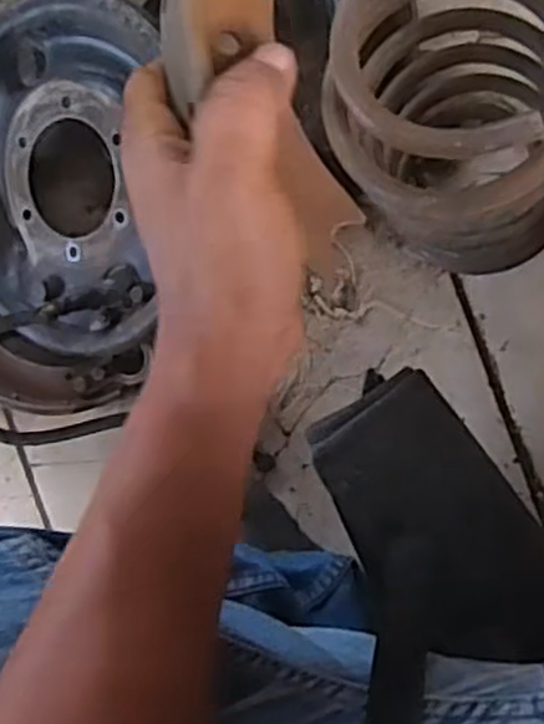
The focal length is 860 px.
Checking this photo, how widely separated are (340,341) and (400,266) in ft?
0.254

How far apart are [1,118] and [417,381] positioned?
16.94 inches

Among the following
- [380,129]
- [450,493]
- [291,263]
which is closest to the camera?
[291,263]

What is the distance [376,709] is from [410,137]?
9.87 inches

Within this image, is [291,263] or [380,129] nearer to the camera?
[291,263]

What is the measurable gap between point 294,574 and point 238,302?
33.7 cm

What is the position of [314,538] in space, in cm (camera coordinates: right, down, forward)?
(3.7, 14.7, 70.9)

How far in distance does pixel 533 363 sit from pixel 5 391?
44.2cm

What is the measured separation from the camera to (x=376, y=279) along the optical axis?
68.9 cm

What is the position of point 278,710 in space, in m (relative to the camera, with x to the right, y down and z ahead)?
(0.004, 0.151, 0.368)

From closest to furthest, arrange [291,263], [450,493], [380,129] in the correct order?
[291,263]
[380,129]
[450,493]

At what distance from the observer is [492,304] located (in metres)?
0.665

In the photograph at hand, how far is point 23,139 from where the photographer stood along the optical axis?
0.714m

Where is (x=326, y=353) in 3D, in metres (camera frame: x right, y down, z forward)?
(0.047, -0.006, 0.702)

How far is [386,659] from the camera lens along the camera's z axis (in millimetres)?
391

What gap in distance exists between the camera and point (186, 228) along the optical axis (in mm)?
296

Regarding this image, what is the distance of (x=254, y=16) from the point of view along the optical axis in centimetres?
32.1

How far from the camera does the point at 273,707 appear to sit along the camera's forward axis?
0.367 m

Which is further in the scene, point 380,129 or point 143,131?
point 380,129

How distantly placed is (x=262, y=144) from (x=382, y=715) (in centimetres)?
24.4

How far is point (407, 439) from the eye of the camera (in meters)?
0.513

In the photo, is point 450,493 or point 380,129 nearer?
point 380,129

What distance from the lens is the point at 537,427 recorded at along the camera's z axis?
0.660 metres
